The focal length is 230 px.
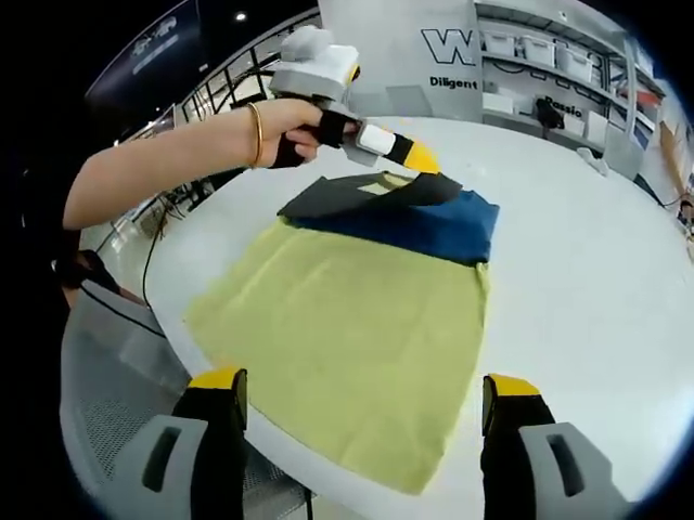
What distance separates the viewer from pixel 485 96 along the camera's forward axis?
48.96 inches

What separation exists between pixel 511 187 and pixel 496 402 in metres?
0.438

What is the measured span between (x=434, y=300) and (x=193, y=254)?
453 mm

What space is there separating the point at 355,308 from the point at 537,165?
2.038 feet

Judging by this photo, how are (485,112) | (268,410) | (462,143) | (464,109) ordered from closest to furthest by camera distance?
(268,410), (462,143), (485,112), (464,109)

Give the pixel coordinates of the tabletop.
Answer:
(586, 271)

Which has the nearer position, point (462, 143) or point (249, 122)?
point (249, 122)

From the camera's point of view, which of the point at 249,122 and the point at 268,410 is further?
the point at 268,410

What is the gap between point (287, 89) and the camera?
133 mm

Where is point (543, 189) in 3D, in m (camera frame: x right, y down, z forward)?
(0.393, -0.178, 0.349)

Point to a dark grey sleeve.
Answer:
(428, 190)

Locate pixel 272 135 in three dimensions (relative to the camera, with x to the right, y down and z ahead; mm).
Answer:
(-70, -110, 151)

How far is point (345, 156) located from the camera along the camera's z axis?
0.565m

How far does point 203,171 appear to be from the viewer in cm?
13.9

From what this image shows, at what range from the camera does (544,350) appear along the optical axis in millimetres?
162

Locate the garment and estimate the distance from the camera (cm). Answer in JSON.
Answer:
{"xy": [359, 325], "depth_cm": 22.3}

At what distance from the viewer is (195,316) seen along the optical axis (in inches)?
10.41

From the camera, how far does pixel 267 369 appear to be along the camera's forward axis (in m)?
0.202

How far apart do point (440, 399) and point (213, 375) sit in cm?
16.7

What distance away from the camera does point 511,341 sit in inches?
7.06
